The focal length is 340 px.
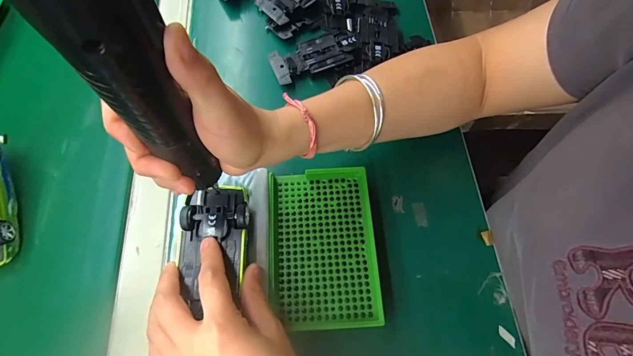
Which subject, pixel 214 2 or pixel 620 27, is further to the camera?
pixel 214 2

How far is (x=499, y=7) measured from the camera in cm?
73.4

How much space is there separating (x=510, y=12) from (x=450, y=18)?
0.124m

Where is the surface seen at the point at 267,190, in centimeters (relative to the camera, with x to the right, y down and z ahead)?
(-4.4, 1.1, 30.7)

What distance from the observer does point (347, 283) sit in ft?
0.954

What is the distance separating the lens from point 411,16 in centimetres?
50.9

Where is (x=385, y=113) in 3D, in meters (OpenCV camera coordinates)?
(0.056, -0.053, 0.280)

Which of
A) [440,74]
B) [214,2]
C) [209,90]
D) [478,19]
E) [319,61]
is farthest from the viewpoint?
[478,19]

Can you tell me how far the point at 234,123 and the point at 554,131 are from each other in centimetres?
25.5

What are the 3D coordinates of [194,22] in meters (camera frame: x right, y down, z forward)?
(-0.157, -0.201, 0.440)

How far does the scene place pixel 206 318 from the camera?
212 millimetres

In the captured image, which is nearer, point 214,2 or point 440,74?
point 440,74

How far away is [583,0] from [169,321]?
0.337m

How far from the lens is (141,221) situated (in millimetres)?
324

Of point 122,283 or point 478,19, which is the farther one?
point 478,19

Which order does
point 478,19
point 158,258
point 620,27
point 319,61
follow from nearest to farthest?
point 620,27 → point 158,258 → point 319,61 → point 478,19

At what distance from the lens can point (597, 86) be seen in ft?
0.742

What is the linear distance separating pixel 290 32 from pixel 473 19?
55.0 cm

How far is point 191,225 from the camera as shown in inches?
10.96

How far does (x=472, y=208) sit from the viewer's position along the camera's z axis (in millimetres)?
329

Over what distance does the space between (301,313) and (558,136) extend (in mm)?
248

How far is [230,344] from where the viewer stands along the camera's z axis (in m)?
0.205

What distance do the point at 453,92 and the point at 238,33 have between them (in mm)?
274
